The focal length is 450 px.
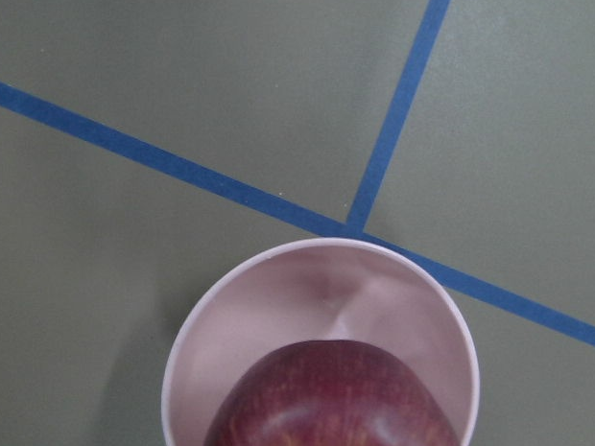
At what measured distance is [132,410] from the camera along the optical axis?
21.6 cm

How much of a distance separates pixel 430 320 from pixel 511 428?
106 millimetres

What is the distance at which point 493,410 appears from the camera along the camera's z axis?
24.0cm

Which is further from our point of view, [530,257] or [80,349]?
[530,257]

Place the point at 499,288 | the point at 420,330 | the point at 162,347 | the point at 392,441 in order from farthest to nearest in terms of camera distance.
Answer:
the point at 499,288, the point at 162,347, the point at 420,330, the point at 392,441

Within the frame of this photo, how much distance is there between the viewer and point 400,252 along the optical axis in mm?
229

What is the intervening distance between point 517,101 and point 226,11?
6.01 inches

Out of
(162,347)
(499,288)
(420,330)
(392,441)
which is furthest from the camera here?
(499,288)

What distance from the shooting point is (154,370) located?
21.6cm

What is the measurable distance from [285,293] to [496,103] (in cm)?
14.5

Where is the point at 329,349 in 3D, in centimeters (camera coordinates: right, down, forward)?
(1.0, 4.1, 14.3)

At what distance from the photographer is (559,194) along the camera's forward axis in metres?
0.24

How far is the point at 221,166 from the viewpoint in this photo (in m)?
0.21

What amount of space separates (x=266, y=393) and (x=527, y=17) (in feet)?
0.73

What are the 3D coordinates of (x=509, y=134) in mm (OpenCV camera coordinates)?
(109, -46, 231)

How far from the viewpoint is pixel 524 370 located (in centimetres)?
24.1

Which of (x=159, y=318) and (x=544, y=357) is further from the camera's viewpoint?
(x=544, y=357)

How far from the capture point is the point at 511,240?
235mm

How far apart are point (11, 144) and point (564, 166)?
27.3 cm

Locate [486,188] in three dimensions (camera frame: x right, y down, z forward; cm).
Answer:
(9.7, -1.8, 23.1)

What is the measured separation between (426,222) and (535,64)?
0.10 m

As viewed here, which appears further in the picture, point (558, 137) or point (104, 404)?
point (558, 137)

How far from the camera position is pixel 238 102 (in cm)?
21.3
